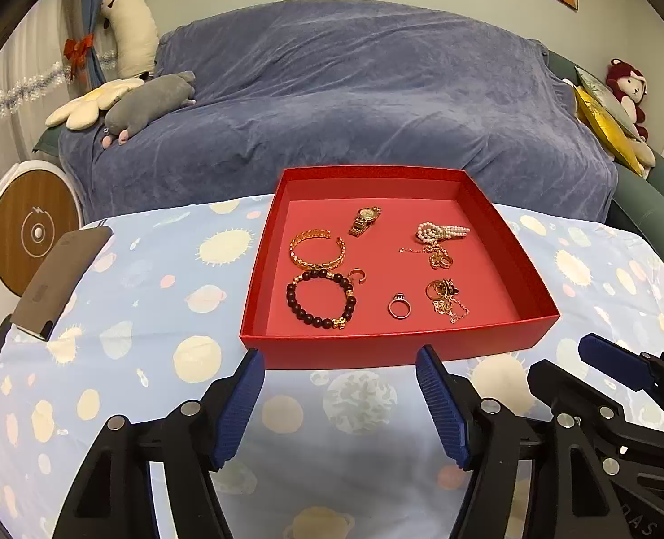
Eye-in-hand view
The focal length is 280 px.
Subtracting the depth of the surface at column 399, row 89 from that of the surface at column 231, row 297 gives -61.7 cm.
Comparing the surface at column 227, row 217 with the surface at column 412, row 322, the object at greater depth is the surface at column 227, row 217.
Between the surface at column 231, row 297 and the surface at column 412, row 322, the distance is 16.7 cm.
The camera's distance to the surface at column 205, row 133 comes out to 70.0 cm.
